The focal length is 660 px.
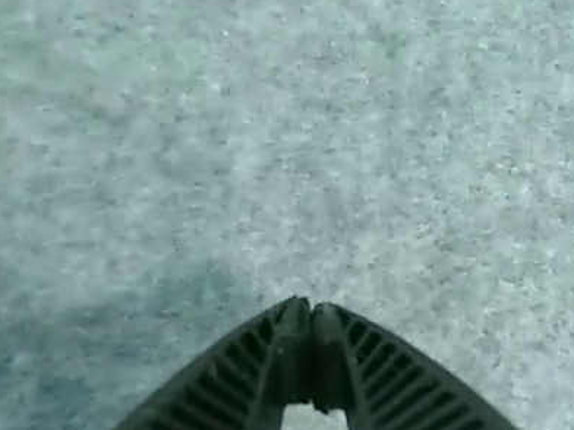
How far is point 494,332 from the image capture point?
0.154 m

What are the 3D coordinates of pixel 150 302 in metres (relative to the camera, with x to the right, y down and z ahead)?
(-0.029, 0.019, 0.151)

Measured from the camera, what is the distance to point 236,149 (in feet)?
0.523

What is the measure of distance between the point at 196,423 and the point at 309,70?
9.7cm

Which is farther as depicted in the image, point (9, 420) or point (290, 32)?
point (290, 32)

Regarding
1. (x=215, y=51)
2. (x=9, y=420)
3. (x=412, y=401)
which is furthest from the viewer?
(x=215, y=51)

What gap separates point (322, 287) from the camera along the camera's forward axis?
0.506 ft

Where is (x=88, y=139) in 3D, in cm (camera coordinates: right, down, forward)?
(-4.5, -1.7, 15.8)

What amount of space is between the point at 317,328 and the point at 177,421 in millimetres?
33

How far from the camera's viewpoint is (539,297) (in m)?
0.157

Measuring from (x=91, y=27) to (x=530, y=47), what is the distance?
11.3cm

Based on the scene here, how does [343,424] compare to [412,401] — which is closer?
[412,401]

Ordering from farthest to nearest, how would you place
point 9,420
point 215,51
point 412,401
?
point 215,51 > point 9,420 > point 412,401

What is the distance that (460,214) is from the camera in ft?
0.525

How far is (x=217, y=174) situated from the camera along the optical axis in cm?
15.8

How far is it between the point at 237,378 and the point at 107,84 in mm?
86

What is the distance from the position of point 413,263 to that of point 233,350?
0.201 ft

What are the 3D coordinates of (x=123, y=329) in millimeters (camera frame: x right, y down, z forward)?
(-34, 24, 149)

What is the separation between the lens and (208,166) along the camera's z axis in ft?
0.519

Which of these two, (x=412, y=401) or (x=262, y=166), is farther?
(x=262, y=166)

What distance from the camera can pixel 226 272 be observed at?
153 millimetres

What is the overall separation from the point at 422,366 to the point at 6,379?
89 mm

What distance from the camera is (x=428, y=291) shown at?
15.6cm
